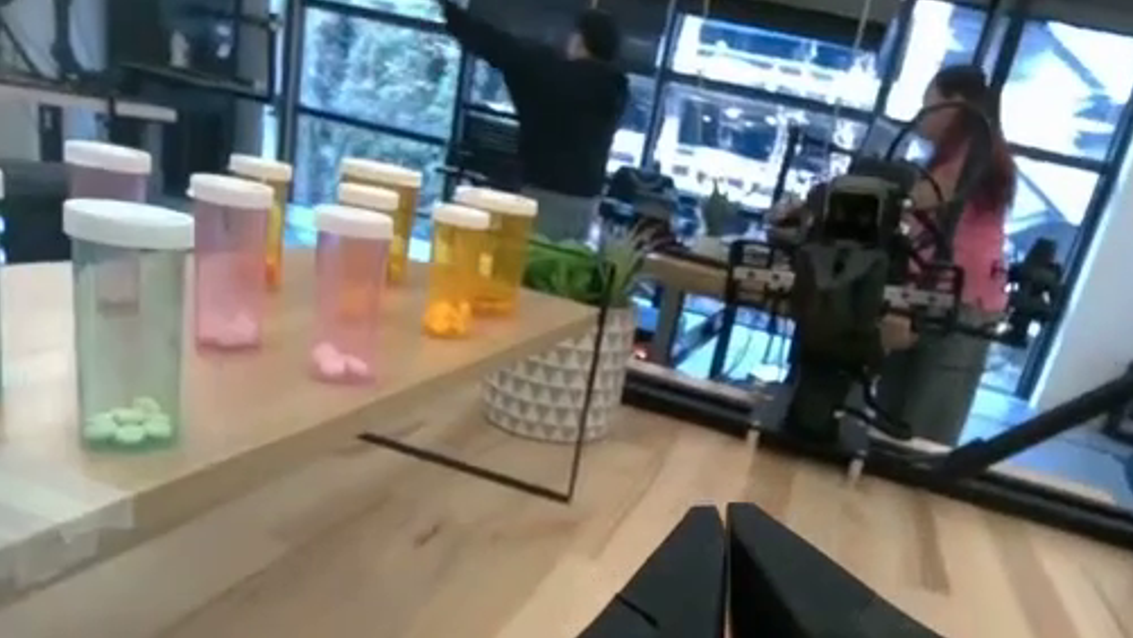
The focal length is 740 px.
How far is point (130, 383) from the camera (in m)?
0.186
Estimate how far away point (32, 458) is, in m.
0.176
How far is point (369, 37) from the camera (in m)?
3.994
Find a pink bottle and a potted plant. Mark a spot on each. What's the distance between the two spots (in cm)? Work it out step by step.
Pink bottle: at (231, 200), depth ≈ 25.9 cm
Potted plant: at (534, 394), depth ≈ 62.9 cm
Difference across the image ≈ 7.8 cm
Depth difference = 62.9 - 25.9 = 37.0 cm
Total distance = sqrt(difference across the image^2 + depth difference^2) = sqrt(7.8^2 + 37.0^2) = 37.8 cm
